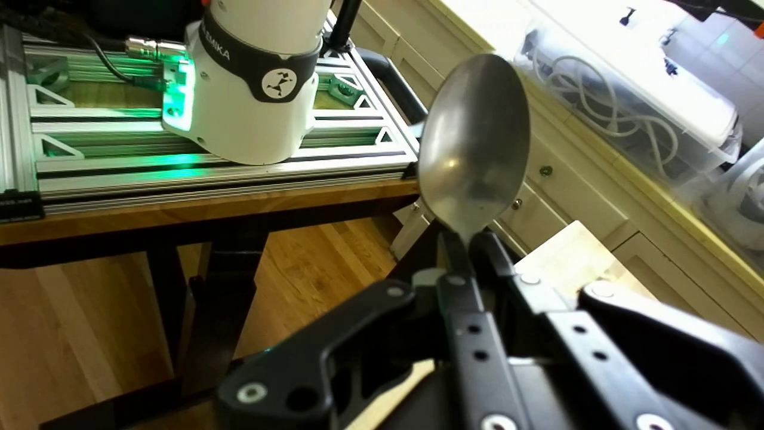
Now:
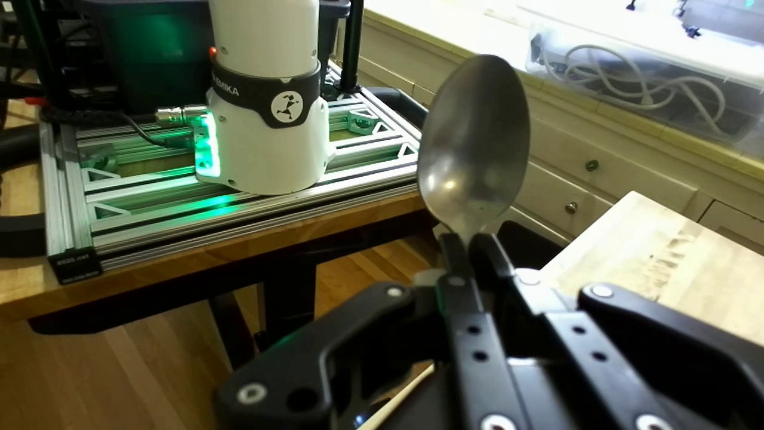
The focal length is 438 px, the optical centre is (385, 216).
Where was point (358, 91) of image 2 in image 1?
[347, 51]
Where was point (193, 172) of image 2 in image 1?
[159, 117]
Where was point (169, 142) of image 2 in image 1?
[138, 81]
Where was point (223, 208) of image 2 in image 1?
[187, 169]
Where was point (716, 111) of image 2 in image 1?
[667, 155]
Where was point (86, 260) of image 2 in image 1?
[28, 204]
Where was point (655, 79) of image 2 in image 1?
[626, 109]
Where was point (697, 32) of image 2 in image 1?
[675, 70]
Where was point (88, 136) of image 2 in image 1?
[38, 41]
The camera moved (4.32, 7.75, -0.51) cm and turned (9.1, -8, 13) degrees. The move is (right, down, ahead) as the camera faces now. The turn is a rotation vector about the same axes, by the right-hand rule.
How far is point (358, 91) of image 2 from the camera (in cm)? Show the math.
In image 1: (347, 51)
Lens distortion: small
Without the rotation = (347, 51) rotated by (-9.1, 8, -13) degrees = (382, 132)
Disparity in y = 132 − 91 = 41 px
Pixels from centre = 132 − 216 = -84 px
Depth = (focal length × move down − pixels from centre × move ahead) / disparity = (438 × 7.75 − (-84) × (-0.51)) / 41 = (3394.5 − 42.84) / 41 = 3351.66 / 41 = 81.7 cm
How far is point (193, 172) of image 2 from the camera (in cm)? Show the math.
In image 1: (159, 117)
Lens distortion: small
Without the rotation = (159, 117) rotated by (-9.1, 8, -13) degrees = (226, 234)
Disparity in y = 234 − 172 = 62 px
Pixels from centre = 234 − 216 = 18 px
Depth = (focal length × move down − pixels from centre × move ahead) / disparity = (438 × 7.75 − 18 × (-0.51)) / 62 = (3394.5 − (-9.18)) / 62 = 3403.68 / 62 = 54.9 cm
